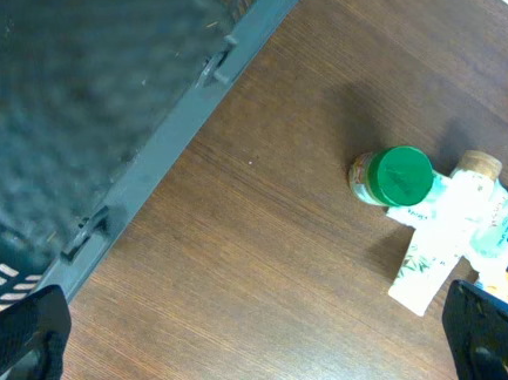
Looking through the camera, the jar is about 0.406 m away.
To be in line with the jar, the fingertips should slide 0.142 m to the right.
